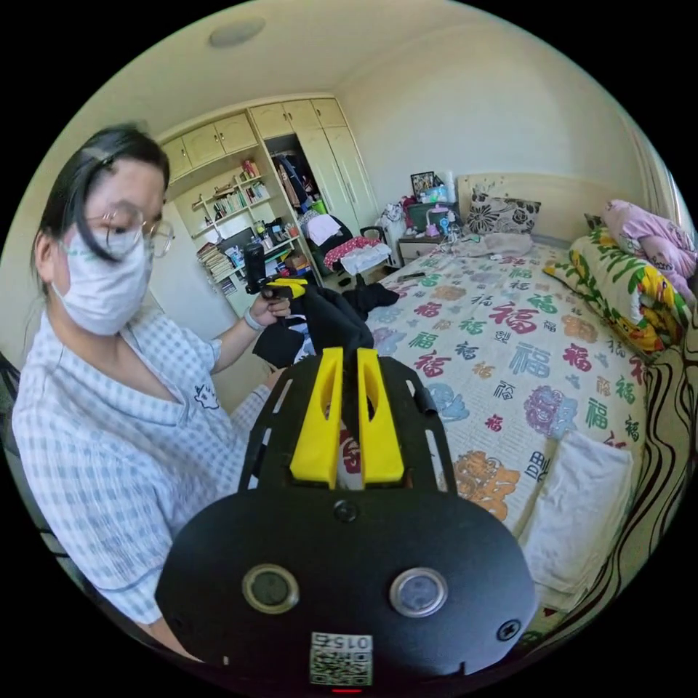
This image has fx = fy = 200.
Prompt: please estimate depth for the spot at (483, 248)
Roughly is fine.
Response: 123 cm

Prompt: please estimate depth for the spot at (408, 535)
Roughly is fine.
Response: 4 cm

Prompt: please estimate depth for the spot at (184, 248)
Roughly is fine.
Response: 194 cm

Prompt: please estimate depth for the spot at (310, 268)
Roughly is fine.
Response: 251 cm

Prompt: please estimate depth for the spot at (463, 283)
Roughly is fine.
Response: 100 cm

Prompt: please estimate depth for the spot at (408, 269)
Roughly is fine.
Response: 139 cm

